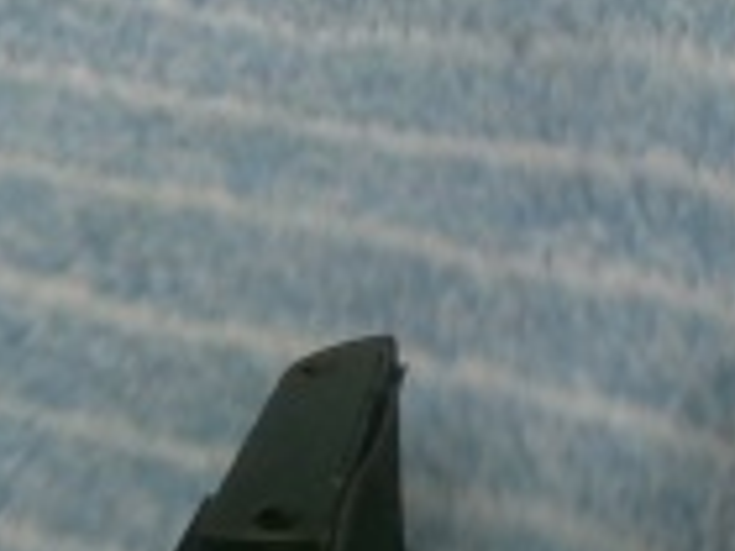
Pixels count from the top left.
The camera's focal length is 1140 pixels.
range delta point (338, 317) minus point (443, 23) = -27 mm
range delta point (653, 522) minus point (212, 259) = -25 mm
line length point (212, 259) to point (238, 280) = 5 mm
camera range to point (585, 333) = 131 mm
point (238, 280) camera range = 144 mm
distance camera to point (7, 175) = 157 mm
